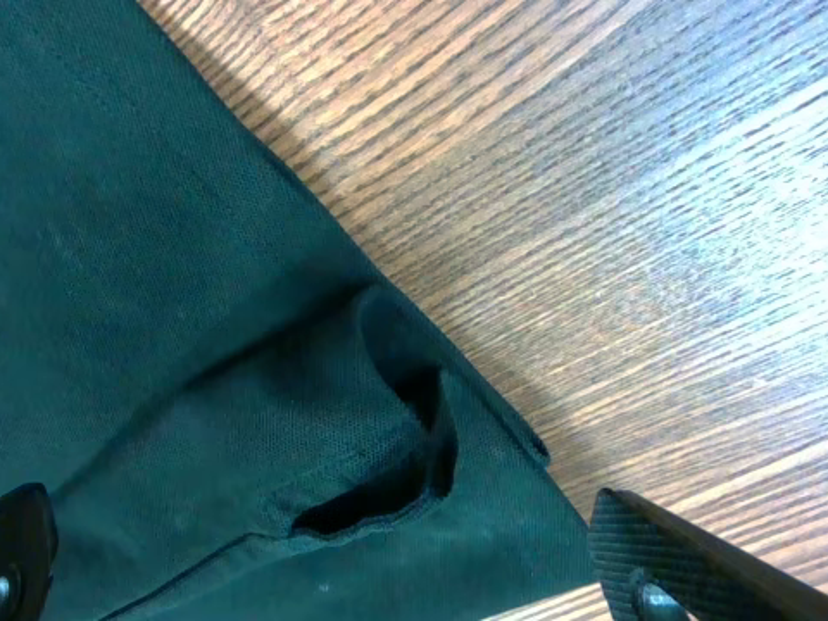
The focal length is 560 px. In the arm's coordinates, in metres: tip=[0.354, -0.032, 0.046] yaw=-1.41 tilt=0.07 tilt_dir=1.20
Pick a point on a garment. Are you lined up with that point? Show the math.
Garment: pixel (95, 318)
Where the gripper would land: (346, 380)
Offset right in the image ≈ -0.066 m
Offset up in the image ≈ 0.011 m
Image right, in the arm's axes = (cos(yaw), sin(yaw)) = (cos(-1.41), sin(-1.41)) = (0.160, -0.987)
Image up, in the arm's axes = (-sin(yaw), cos(yaw)) = (0.987, 0.160)
Move = offset right × image right + offset up × image up = -0.066 × (0.160, -0.987) + 0.011 × (0.987, 0.160) = (0.000, 0.067) m
Target = tip + move = (0.354, -0.032) + (0.000, 0.067) = (0.354, 0.035) m
Distance to move = √(0.000² + 0.067²) = 0.067 m
Lined up (within 0.02 m)? 0.067 ≥ 0.02, so no
